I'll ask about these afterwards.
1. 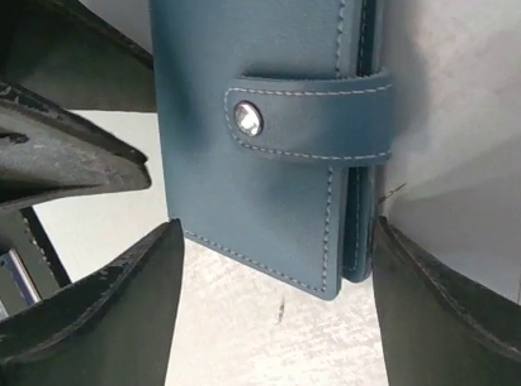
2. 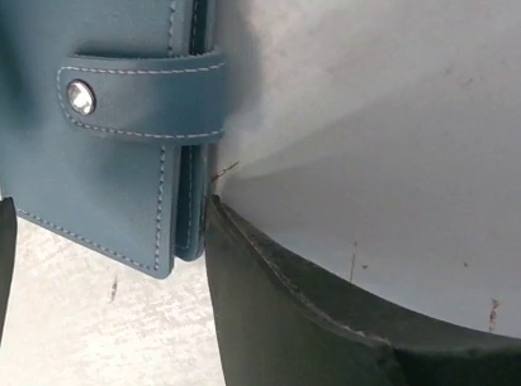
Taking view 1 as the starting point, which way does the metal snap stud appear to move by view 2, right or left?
Left
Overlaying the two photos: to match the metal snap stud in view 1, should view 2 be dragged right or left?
Right
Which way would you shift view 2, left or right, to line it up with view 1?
Right
